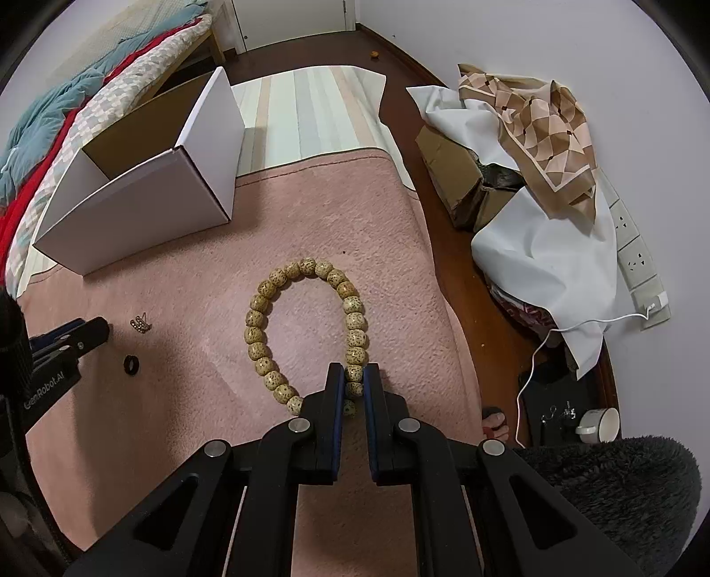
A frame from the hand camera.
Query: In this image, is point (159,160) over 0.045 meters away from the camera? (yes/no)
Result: yes
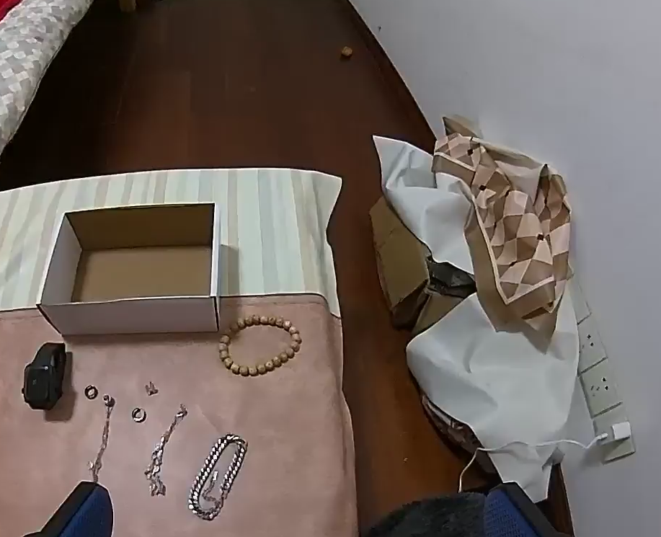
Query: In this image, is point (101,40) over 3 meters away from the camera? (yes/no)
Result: no
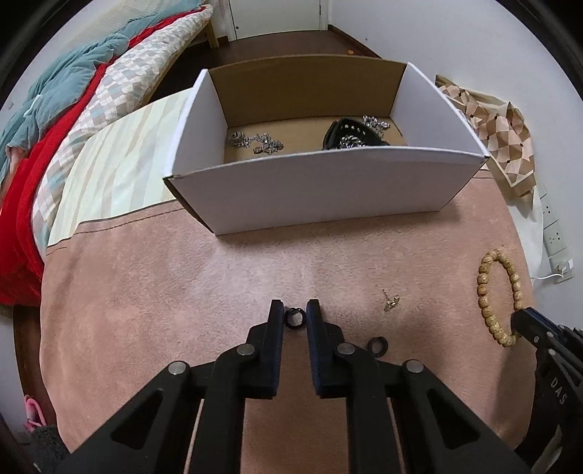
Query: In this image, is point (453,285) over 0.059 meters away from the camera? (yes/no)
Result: yes
